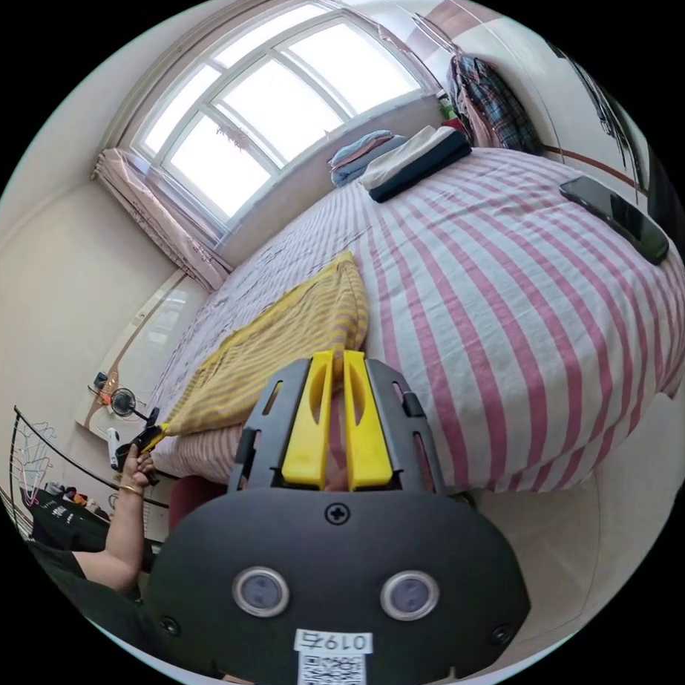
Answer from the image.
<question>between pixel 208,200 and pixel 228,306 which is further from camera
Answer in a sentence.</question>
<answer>Pixel 208,200 is farther.</answer>
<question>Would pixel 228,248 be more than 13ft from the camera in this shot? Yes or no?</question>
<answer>No</answer>
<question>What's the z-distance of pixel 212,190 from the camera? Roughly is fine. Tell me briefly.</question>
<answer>Depth: 8ft.</answer>
